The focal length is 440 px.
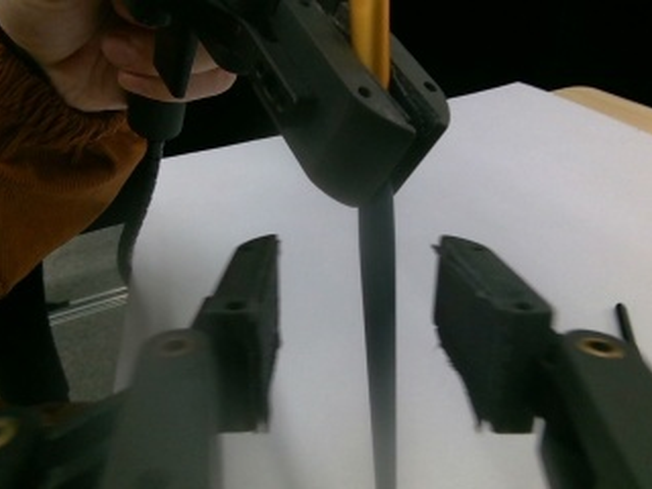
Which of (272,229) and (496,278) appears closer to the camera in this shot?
(496,278)

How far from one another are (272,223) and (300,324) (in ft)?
0.417

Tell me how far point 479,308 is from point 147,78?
0.481ft

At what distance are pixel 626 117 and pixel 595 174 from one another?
19.6cm

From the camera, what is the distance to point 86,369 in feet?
3.722

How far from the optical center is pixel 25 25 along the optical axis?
15.3 centimetres

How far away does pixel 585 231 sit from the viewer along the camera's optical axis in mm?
326

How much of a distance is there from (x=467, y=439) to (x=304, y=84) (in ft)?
0.619

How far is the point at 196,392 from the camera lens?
0.061m

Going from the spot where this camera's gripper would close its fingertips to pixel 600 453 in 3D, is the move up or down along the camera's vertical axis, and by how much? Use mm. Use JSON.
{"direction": "down", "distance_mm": 18}

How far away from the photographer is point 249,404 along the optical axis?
0.081m

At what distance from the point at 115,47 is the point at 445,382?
218 mm

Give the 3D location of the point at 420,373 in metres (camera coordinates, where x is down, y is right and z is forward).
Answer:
(0.071, 0.052, 0.244)

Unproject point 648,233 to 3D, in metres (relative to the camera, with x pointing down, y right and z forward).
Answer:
(-0.008, 0.230, 0.316)

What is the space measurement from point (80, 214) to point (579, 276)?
1.021 ft

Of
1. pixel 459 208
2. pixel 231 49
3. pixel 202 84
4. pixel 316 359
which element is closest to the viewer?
pixel 231 49

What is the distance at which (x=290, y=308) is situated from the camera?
0.298m

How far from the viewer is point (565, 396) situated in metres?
0.066

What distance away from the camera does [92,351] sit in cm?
118.7

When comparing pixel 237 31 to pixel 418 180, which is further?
pixel 418 180

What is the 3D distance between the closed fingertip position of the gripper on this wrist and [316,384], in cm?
15.2

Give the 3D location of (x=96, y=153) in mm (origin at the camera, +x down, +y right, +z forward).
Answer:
(-47, -119, 225)

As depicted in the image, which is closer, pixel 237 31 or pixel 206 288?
pixel 237 31

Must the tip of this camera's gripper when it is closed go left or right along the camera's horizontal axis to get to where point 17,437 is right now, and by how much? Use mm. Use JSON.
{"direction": "left", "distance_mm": 46}

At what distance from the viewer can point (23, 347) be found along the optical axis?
0.443m

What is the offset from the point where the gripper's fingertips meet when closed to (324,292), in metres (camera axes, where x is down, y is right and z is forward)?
(0.025, -0.008, 0.195)

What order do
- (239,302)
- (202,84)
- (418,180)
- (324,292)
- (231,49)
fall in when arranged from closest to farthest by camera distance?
1. (239,302)
2. (231,49)
3. (202,84)
4. (324,292)
5. (418,180)
